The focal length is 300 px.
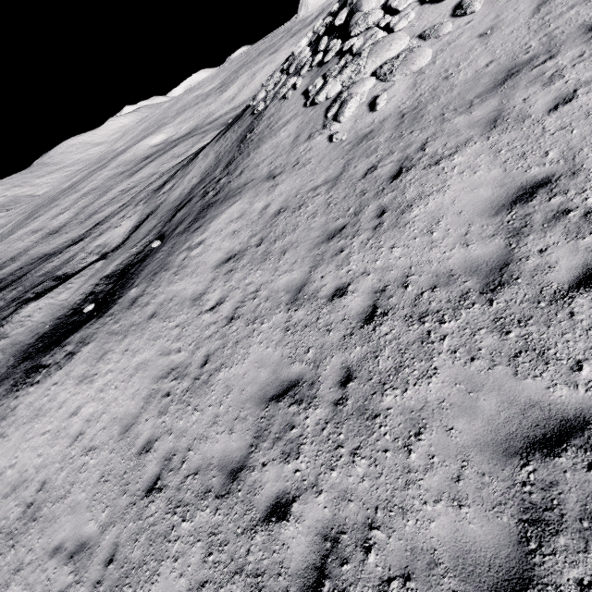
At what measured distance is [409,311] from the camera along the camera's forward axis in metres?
5.43

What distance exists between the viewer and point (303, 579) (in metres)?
4.01

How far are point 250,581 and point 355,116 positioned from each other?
1277 centimetres

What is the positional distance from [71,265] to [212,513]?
30190 millimetres

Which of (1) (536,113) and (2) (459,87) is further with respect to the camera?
(2) (459,87)

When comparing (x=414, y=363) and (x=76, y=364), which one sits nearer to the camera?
(x=414, y=363)

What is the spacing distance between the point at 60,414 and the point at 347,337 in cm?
1011

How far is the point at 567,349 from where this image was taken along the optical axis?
388 cm

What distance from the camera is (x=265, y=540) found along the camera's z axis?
179 inches

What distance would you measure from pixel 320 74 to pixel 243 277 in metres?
11.9

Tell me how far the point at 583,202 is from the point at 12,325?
93.7 feet

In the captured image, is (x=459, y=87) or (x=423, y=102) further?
(x=423, y=102)

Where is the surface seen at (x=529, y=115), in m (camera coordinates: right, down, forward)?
(4.93, -3.82, 6.25)

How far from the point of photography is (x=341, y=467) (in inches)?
180

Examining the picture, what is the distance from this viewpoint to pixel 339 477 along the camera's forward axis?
450cm

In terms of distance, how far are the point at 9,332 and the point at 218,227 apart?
18.1m

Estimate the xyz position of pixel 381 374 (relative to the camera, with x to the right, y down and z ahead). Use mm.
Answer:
(1460, 1334, 5051)

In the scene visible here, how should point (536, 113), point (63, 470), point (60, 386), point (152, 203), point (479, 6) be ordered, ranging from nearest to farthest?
1. point (536, 113)
2. point (63, 470)
3. point (479, 6)
4. point (60, 386)
5. point (152, 203)

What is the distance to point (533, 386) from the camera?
3.86 metres

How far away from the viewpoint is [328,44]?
15531mm

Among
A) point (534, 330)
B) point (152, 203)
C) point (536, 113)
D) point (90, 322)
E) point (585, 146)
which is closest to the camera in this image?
point (534, 330)

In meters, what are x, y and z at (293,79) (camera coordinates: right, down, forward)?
(-0.13, -11.95, 16.31)

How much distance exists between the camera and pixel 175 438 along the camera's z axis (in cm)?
680
